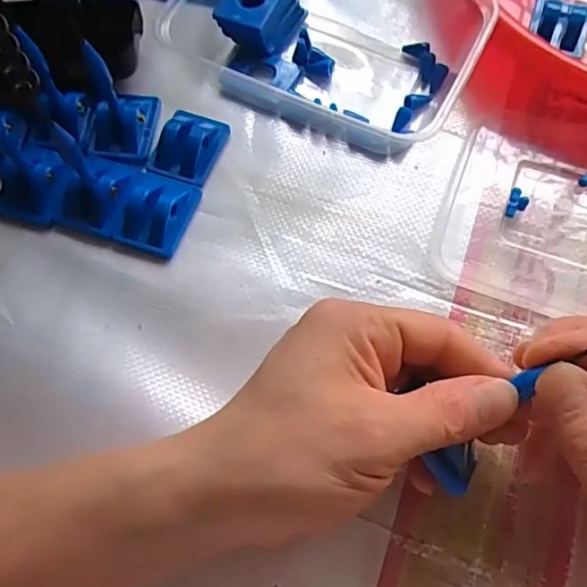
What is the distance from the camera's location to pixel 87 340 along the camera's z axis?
272 millimetres

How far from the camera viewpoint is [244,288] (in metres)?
0.279

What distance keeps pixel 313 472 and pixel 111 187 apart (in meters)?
0.198

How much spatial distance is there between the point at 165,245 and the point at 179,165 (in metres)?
0.050

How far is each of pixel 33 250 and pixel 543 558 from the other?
0.949ft

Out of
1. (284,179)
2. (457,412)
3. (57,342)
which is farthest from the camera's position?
(284,179)

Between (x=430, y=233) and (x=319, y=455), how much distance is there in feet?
0.533

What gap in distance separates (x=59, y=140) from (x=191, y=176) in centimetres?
6.8

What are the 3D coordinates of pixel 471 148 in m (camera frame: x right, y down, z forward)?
(0.102, -0.083, 0.309)

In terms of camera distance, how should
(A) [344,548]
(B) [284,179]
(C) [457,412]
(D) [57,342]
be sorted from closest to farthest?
(C) [457,412]
(A) [344,548]
(D) [57,342]
(B) [284,179]

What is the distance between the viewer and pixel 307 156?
0.315 metres

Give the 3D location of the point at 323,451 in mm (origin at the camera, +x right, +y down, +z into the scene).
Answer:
(9, 49, 165)

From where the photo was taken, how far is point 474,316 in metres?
0.268

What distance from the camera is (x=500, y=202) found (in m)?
0.291

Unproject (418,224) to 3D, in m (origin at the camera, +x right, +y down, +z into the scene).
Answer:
(0.068, -0.037, 0.291)

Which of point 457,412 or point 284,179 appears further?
point 284,179

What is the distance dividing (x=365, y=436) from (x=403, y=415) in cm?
1.6

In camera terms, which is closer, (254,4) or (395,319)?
(395,319)

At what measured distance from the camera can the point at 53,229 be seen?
0.985 ft

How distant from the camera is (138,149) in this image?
0.315 m

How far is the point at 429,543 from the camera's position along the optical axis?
0.224 meters

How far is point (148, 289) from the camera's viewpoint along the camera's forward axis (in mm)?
282

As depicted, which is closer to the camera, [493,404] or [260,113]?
[493,404]
